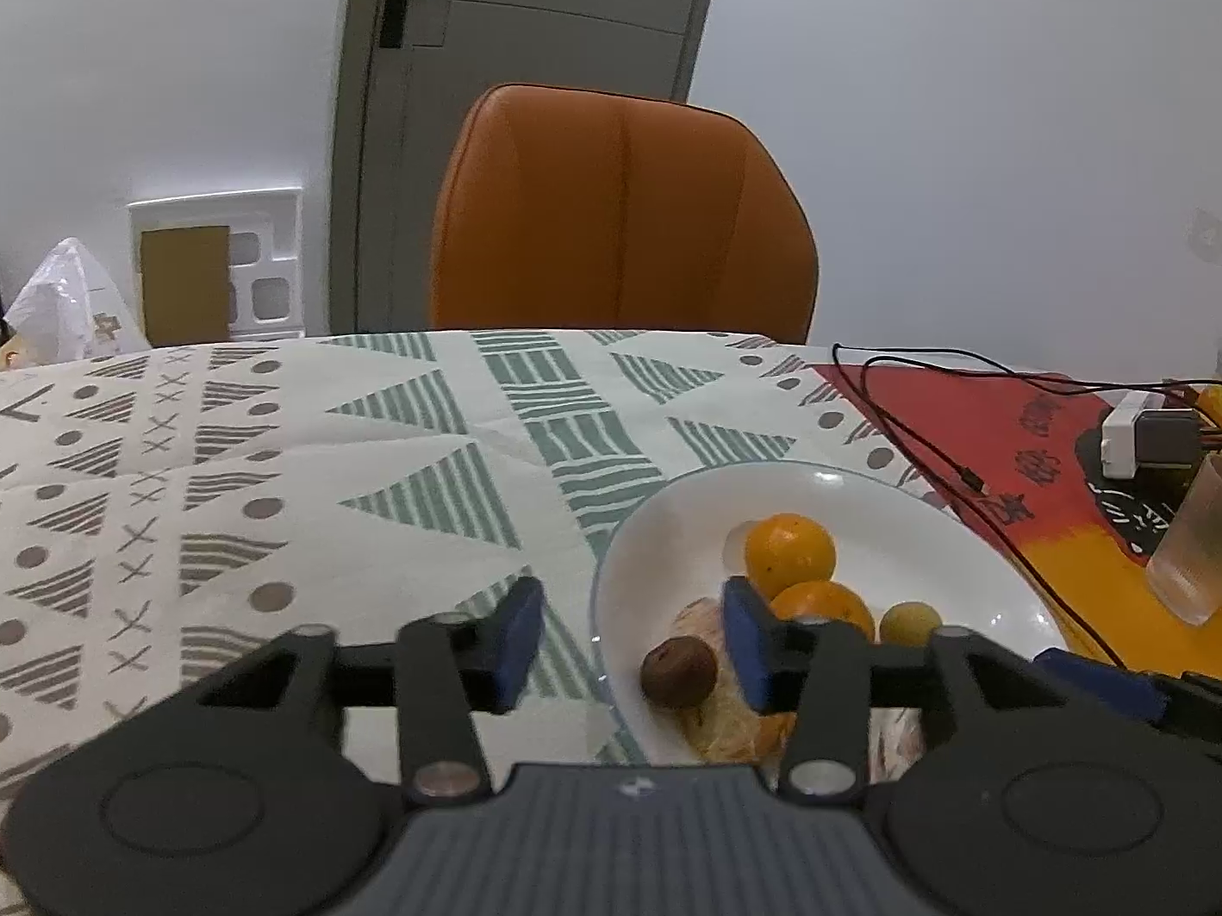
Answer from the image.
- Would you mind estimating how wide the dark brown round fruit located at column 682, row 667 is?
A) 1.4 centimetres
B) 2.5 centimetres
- B
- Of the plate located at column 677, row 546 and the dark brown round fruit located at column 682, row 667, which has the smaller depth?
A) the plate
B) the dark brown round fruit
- B
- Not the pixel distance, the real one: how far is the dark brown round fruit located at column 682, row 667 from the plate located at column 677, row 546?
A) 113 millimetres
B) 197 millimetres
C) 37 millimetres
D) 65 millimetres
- D
